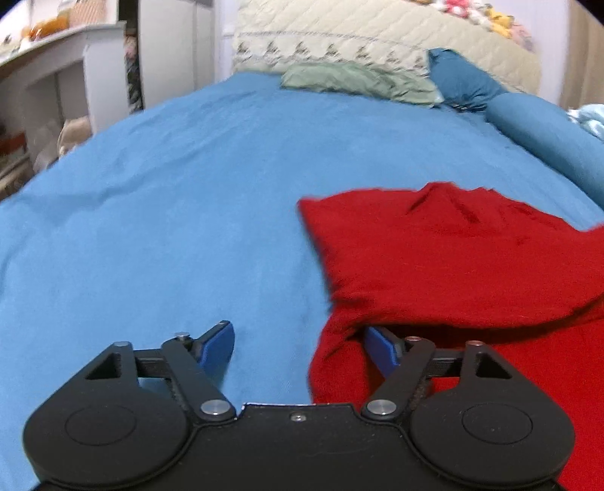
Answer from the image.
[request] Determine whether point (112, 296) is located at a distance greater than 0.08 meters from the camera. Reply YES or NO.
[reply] YES.
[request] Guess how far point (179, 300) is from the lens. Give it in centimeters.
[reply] About 16.0 centimeters.
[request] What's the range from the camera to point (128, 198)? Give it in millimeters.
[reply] About 245 millimeters.
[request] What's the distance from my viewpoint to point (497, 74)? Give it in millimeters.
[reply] About 954 millimeters.
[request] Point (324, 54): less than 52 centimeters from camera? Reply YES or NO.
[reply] NO.
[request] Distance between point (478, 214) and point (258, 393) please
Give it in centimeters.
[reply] About 26.4 centimeters.
